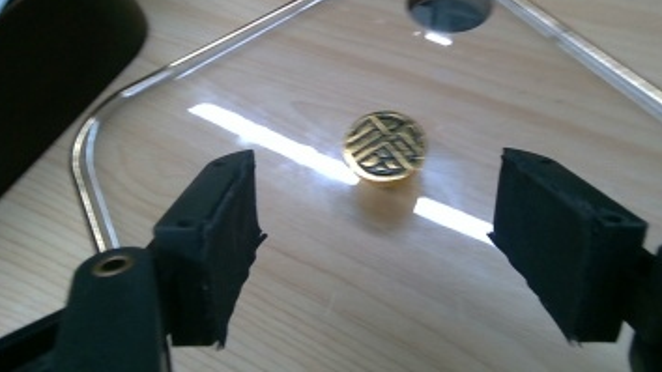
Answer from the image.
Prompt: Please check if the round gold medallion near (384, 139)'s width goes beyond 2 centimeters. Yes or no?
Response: Yes.

